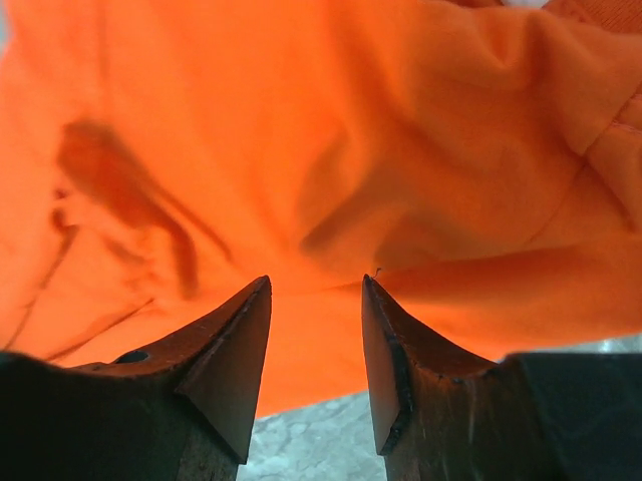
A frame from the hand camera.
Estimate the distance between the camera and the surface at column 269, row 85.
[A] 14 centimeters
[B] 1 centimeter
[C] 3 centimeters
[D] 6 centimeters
A
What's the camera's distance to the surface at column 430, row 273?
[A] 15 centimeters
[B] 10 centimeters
A
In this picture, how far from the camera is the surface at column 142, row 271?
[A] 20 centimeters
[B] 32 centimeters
A
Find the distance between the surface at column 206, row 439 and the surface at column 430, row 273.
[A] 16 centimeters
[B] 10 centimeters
B
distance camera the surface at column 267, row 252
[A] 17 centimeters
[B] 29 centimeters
A
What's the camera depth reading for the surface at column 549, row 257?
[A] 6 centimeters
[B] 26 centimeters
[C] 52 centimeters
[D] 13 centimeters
D
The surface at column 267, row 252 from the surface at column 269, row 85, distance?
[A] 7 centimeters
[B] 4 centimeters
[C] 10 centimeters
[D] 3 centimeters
A
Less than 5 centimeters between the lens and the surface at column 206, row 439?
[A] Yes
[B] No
B
